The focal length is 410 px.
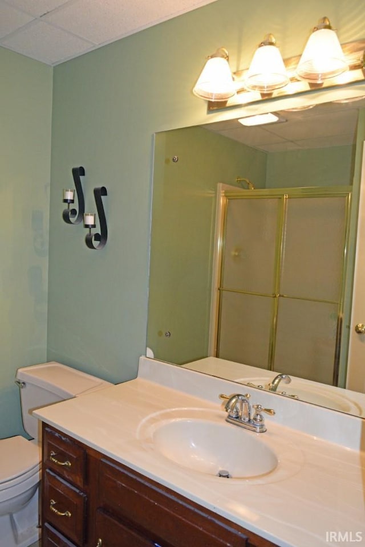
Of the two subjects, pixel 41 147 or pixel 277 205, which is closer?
pixel 277 205

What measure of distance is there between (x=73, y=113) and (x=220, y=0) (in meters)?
0.93

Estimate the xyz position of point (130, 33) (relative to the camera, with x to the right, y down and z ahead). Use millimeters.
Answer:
(-223, -1038, 1775)

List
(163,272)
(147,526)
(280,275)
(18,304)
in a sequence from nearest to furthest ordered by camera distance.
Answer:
1. (147,526)
2. (280,275)
3. (163,272)
4. (18,304)

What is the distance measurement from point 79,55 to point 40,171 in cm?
61

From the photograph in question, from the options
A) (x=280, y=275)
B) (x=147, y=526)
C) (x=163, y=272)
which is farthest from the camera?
(x=163, y=272)

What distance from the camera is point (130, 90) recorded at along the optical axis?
181 cm

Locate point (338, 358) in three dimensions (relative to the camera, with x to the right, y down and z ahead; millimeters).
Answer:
(486, 264, 1280)

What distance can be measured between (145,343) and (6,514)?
3.17 feet

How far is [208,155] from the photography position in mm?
1587

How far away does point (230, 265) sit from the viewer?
1.54 m

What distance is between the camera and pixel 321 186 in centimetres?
130

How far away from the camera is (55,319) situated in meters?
2.23

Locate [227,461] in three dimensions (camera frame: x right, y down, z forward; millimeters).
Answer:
(140, 591, 1289)

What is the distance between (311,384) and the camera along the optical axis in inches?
52.6

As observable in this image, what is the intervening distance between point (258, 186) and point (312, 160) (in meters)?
0.21

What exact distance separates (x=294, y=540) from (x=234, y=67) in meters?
1.42

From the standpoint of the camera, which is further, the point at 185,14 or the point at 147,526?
the point at 185,14

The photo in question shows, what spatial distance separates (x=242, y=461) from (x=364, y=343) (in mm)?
515

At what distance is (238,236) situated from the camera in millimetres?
1510

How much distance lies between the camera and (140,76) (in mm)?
1763

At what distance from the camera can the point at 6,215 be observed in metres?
2.06

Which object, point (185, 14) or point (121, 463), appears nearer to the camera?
point (121, 463)
